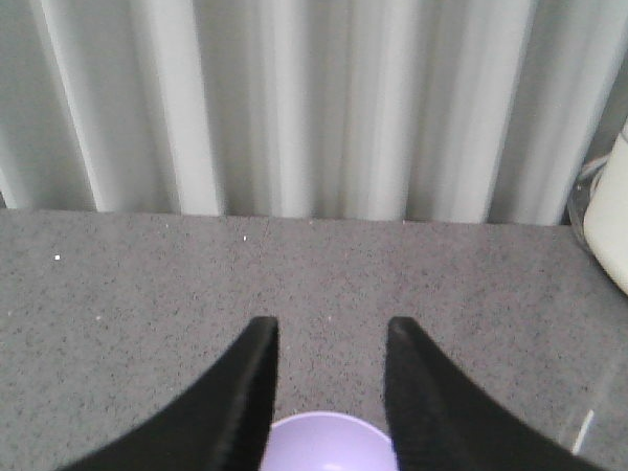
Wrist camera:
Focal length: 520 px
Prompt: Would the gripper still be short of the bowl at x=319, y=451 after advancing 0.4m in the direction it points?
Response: nope

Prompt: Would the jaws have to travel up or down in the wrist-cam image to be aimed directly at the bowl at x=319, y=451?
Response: down

